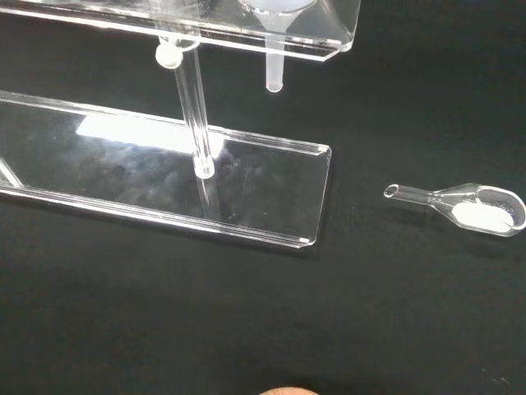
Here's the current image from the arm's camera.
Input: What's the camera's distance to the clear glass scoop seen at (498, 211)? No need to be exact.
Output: 15 inches
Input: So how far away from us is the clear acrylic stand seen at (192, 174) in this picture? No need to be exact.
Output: 16 inches
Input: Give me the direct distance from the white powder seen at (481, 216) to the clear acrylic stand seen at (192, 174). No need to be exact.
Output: 9 inches
